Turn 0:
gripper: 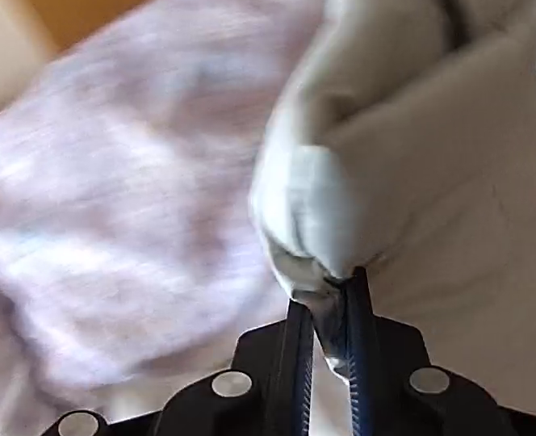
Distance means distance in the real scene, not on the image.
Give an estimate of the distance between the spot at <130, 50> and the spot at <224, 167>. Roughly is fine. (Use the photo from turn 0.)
6 in
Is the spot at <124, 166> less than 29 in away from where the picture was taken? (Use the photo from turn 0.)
yes
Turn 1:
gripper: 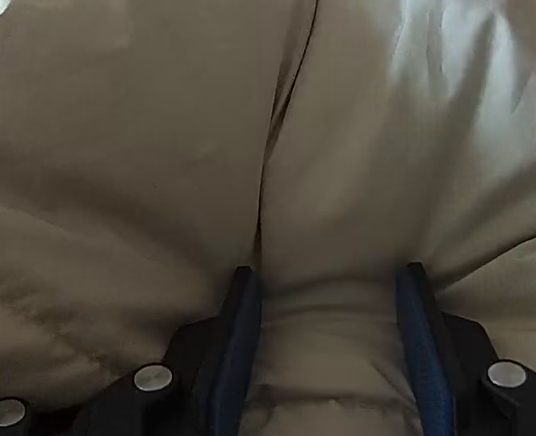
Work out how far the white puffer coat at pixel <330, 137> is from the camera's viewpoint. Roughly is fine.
5 in
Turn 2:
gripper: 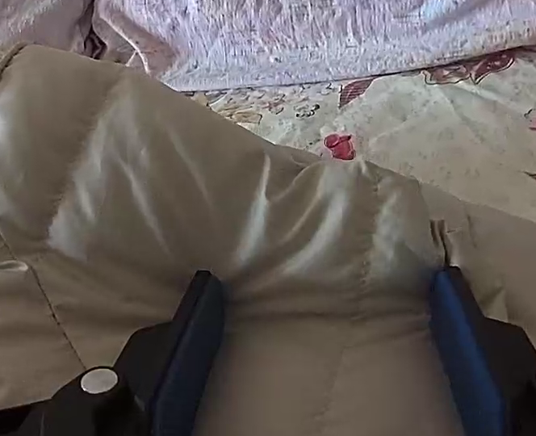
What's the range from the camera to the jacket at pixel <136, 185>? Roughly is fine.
5 in
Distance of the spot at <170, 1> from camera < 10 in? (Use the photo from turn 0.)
no
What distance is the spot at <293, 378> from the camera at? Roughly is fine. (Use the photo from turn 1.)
4 in
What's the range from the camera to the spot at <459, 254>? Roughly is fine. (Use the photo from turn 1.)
5 in
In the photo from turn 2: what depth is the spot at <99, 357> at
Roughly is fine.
4 in
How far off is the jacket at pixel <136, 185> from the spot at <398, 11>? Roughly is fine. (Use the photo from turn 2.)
9 in
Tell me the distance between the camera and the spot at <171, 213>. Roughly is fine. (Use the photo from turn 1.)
4 in
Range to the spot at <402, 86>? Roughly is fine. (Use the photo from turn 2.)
11 in
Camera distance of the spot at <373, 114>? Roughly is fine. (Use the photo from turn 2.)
11 in
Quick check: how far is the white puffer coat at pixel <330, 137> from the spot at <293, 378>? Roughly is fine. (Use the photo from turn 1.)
2 in
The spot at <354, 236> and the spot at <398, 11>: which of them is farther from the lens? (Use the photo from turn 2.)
the spot at <398, 11>
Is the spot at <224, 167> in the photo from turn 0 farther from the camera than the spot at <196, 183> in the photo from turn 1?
yes
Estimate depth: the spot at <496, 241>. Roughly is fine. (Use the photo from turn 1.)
4 in
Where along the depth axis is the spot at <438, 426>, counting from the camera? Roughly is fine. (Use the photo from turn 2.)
4 in
